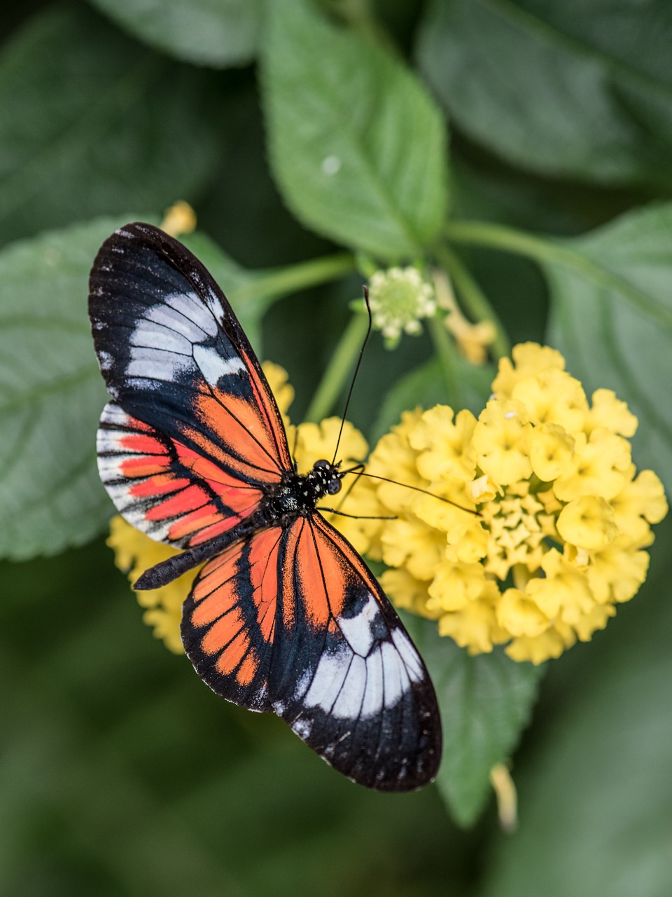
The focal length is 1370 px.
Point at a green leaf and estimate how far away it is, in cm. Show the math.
Location: (474, 713)
Edges: (432, 621), (476, 819)
Size in pixels = sqrt((476 - 432)^2 + (819 - 621)^2) = 203 px
Actual size ≈ 2.4 cm
Depth = focal length * actual size / size in pixels = 1370 * 2.4 / 203 = 16.2 cm
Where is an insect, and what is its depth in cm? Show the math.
Location: (246, 524)
Edges: (102, 246), (389, 788)
Size in pixels = sqrt((389 - 102)^2 + (788 - 246)^2) = 613 px
Actual size ≈ 6.9 cm
Depth = focal length * actual size / size in pixels = 1370 * 6.9 / 613 = 15.4 cm
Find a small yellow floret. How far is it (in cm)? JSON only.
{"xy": [588, 523], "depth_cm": 15.3}
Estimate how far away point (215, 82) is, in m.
0.214
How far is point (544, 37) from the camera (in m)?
0.194
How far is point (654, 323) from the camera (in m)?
0.177
